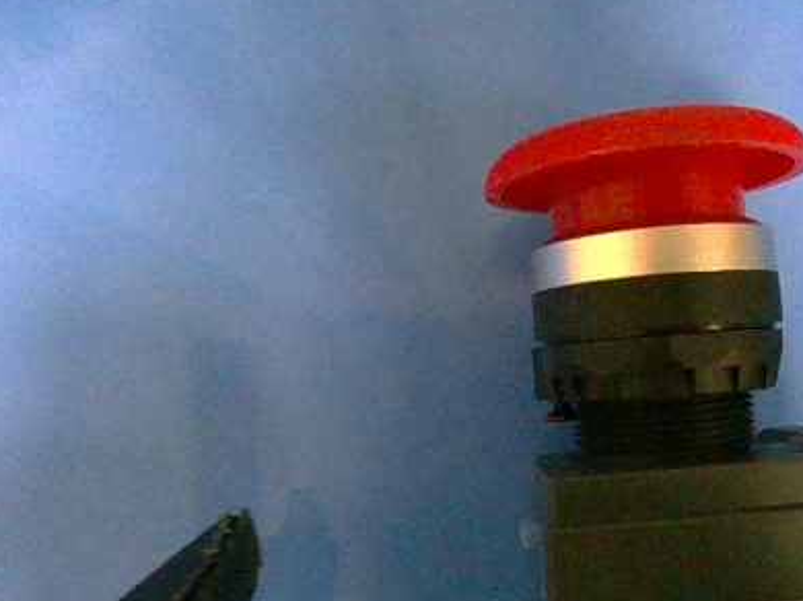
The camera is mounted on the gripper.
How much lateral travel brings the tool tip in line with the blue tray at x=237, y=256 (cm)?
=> 4.4 centimetres left
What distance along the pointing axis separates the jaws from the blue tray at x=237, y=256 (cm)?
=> Approx. 3.3 centimetres
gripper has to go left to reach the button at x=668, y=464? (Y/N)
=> N
